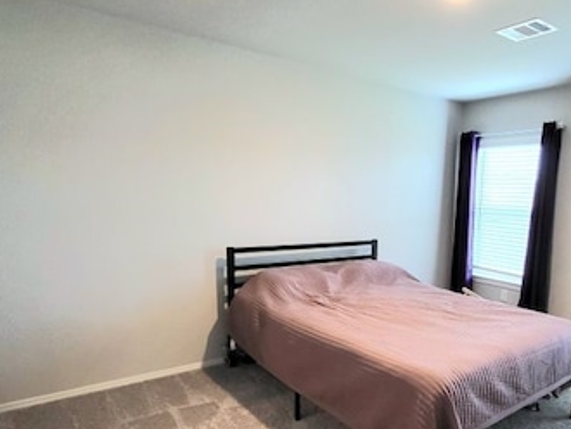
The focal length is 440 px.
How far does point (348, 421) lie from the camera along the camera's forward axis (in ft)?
6.65

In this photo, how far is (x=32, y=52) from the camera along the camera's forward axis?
294 cm

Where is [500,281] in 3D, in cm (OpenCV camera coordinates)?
(229, 70, 431)

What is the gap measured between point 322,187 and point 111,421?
2.35 meters

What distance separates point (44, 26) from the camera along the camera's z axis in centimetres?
297

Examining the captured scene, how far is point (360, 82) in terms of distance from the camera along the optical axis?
13.5 feet

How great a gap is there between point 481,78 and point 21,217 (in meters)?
3.54

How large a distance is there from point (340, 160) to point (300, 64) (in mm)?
832

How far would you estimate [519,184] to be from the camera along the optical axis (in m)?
4.16

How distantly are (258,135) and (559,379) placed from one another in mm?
2706

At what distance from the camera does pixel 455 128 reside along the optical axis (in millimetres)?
4799

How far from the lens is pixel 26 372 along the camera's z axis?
2.91 m

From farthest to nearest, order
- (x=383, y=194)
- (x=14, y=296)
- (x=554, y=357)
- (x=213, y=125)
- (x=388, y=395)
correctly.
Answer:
1. (x=383, y=194)
2. (x=213, y=125)
3. (x=14, y=296)
4. (x=554, y=357)
5. (x=388, y=395)

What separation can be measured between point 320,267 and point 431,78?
1.94 m

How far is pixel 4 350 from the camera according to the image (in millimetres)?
2863

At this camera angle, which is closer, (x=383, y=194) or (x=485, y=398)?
(x=485, y=398)

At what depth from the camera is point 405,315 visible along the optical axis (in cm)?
271

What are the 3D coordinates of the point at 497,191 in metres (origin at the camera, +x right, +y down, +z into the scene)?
(2.25, -0.25, 4.40)

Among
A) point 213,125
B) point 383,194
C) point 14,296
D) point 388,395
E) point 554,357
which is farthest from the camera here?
point 383,194

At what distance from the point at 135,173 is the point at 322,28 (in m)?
1.53

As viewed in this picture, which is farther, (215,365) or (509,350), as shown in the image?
(215,365)

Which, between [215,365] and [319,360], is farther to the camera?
[215,365]

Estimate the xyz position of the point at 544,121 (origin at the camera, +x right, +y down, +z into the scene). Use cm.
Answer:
(244, -87, 392)
